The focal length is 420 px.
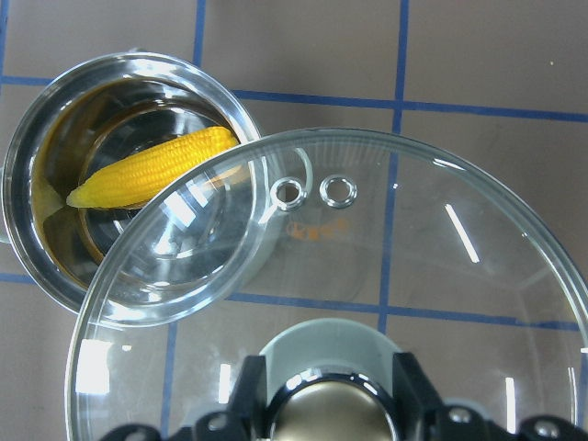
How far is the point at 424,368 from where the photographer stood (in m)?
0.48

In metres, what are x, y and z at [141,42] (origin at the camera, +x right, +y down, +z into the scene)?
(-0.189, -0.209, 0.507)

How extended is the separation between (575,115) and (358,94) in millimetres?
250

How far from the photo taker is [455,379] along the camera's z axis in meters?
0.48

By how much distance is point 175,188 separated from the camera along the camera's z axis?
218 millimetres

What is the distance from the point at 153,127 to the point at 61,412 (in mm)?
358

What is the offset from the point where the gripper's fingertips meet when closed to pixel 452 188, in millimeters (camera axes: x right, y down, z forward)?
(66, -75, 53)

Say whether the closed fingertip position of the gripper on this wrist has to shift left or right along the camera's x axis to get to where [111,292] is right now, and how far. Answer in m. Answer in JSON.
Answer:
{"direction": "left", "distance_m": 0.103}

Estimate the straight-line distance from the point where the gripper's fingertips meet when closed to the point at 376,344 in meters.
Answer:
0.02

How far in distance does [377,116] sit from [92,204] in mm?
324

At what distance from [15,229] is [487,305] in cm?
49.2

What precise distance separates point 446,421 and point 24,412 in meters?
0.57

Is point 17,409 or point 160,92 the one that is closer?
point 160,92

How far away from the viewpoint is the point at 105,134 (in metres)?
0.45

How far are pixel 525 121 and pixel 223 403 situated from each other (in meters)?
0.45

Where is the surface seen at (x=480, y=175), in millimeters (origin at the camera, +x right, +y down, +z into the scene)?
(87, -20, 204)

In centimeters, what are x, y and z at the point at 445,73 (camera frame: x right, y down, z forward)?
(16.9, -16.8, 49.2)

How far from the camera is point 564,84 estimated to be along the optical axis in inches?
19.16

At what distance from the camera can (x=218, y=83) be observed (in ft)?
1.21

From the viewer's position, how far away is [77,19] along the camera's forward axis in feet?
1.67

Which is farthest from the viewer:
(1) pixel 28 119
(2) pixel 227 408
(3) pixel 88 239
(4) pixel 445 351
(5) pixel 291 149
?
(4) pixel 445 351

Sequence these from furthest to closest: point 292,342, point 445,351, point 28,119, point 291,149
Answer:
point 445,351
point 28,119
point 291,149
point 292,342

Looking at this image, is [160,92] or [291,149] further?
[160,92]

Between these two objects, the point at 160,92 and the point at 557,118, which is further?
the point at 557,118

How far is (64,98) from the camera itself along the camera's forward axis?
381 millimetres

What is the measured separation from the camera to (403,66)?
0.49 meters

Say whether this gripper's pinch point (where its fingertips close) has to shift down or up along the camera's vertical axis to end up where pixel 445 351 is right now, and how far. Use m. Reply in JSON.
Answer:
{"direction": "down", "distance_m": 0.092}
